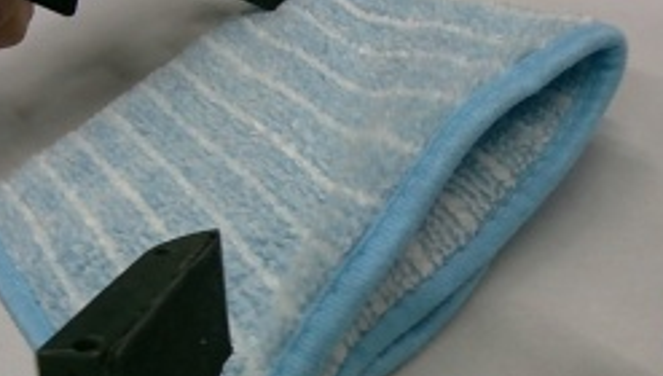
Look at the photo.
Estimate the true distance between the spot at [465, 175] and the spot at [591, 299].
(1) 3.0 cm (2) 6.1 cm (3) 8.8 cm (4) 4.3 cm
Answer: 4
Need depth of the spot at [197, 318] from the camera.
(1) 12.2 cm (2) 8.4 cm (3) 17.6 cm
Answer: 2
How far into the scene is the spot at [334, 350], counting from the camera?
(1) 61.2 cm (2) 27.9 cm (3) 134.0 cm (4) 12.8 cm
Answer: 4
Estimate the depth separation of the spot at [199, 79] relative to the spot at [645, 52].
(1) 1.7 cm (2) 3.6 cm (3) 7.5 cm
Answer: 2
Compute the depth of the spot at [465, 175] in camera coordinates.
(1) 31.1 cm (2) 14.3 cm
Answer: 2
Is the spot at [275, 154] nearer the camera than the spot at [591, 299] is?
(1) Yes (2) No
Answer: 2
